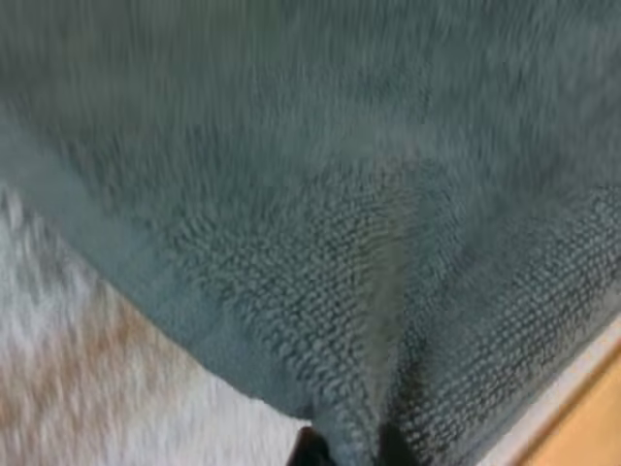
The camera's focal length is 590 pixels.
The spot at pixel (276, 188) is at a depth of 14 centimeters.
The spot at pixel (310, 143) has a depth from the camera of 15 centimeters.
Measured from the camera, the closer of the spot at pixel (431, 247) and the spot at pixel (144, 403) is the spot at pixel (431, 247).
